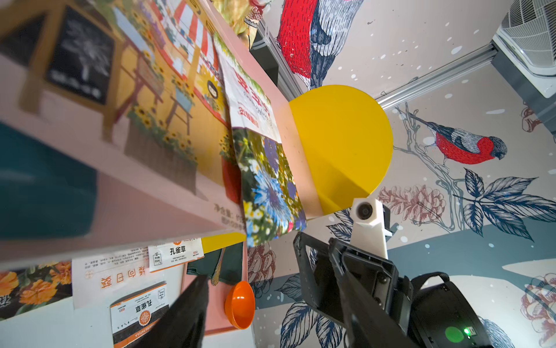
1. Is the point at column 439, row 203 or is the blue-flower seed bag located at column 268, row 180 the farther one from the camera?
the point at column 439, row 203
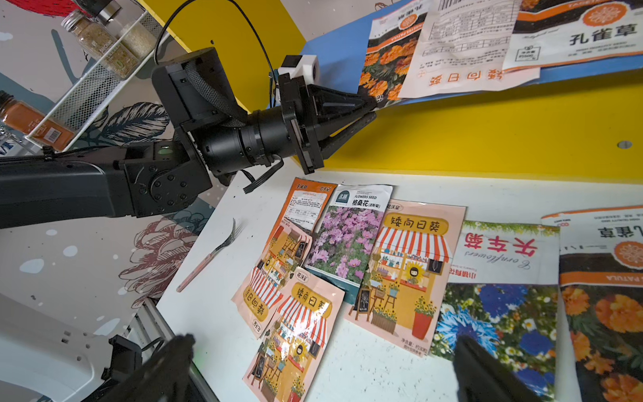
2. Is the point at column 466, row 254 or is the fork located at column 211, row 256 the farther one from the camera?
the fork located at column 211, row 256
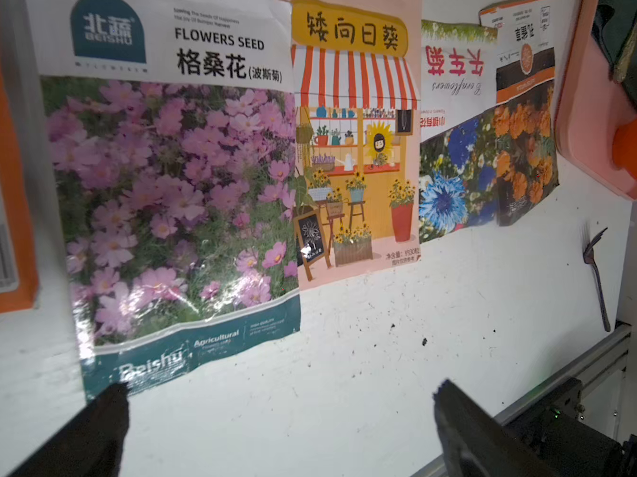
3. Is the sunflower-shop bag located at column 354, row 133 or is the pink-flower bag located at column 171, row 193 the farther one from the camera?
the sunflower-shop bag
